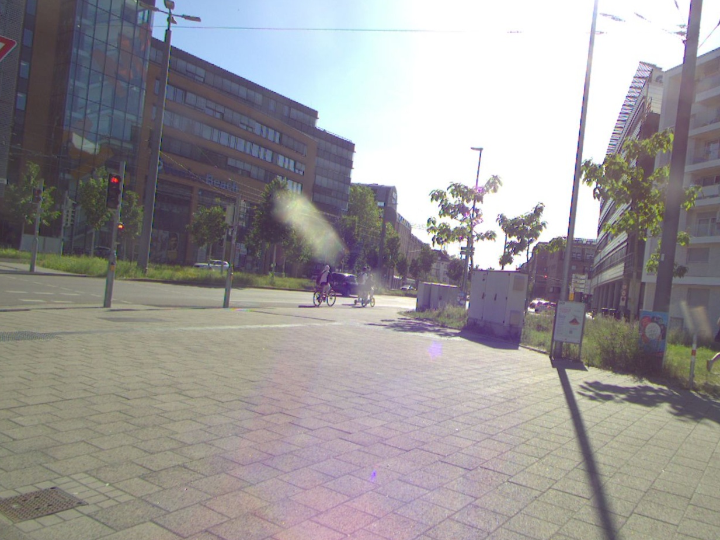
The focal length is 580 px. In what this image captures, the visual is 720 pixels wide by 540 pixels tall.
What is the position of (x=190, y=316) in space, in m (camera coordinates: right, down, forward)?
(-4.11, 1.12, 14.88)

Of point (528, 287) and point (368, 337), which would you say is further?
point (528, 287)

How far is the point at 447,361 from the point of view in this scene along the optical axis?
10.2 metres

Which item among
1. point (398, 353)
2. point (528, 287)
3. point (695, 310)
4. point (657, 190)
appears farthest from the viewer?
point (695, 310)

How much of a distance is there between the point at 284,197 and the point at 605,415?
3204 cm

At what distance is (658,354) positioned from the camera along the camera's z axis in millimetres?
10981

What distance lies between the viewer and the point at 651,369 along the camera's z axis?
425 inches

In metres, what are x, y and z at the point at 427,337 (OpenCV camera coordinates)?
(1.76, 1.67, 14.75)

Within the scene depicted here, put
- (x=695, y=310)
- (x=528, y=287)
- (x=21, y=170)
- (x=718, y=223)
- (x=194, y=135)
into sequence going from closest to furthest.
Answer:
(x=528, y=287) < (x=718, y=223) < (x=695, y=310) < (x=21, y=170) < (x=194, y=135)

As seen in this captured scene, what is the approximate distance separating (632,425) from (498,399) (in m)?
1.62

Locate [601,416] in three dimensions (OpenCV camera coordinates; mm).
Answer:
(2879, 1680, 6508)

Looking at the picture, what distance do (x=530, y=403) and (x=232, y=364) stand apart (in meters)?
4.03

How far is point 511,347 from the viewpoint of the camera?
45.9ft

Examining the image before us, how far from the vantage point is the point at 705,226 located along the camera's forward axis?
4003 centimetres

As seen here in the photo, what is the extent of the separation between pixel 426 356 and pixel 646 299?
43.2 meters

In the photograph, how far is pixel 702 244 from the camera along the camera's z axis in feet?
134

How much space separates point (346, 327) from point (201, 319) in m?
3.61

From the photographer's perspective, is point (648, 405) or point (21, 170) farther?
point (21, 170)

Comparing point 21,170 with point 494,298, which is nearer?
point 494,298

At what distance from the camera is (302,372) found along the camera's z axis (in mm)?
7891

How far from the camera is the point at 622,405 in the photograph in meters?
7.34

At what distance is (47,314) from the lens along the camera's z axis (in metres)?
12.5

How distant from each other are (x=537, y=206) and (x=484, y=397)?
25.2m
